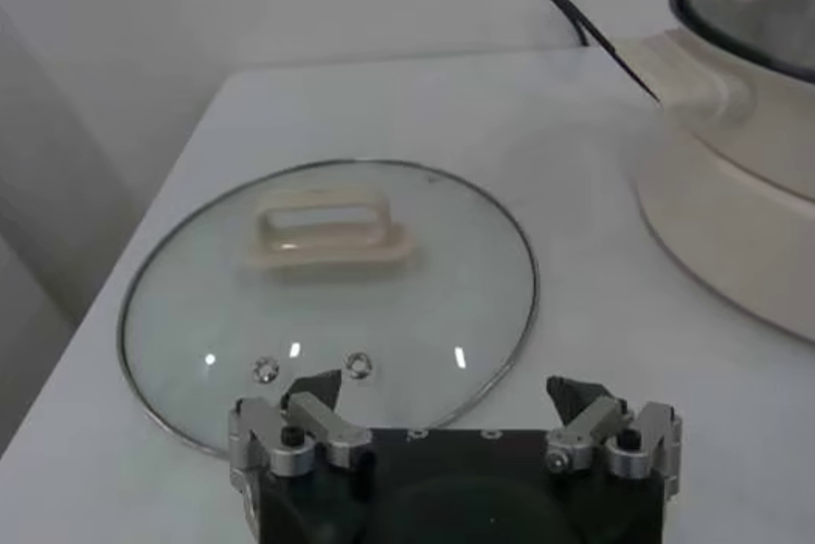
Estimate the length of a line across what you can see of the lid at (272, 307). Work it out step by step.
Physical size ≈ 26.8 cm
Opposite edges: (119, 329), (536, 272)
Size in pixels = √((536 - 119)² + (329 - 272)²) = 421 px
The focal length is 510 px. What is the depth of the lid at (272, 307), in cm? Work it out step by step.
Depth = focal length · physical size / size in pixels = 510 · 26.8 / 421 = 32.5 cm
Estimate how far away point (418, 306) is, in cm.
31.9
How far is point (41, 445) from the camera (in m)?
0.271
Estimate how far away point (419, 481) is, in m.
0.138
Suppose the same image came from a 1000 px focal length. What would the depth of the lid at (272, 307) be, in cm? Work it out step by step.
Depth = focal length · physical size / size in pixels = 1000 · 26.8 / 421 = 63.7 cm
